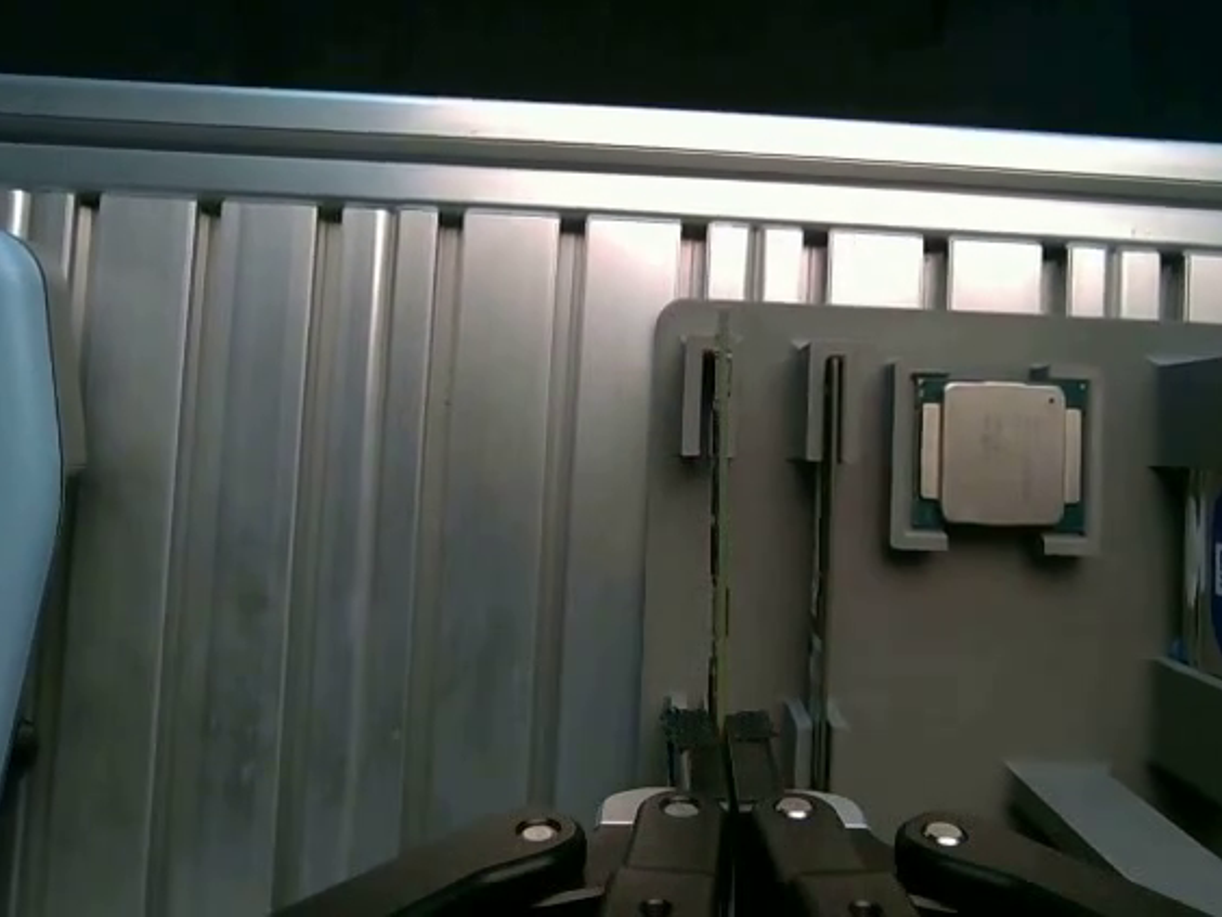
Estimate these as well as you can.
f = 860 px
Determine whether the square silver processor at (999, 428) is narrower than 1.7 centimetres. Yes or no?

no

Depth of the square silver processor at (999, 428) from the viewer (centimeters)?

25.7

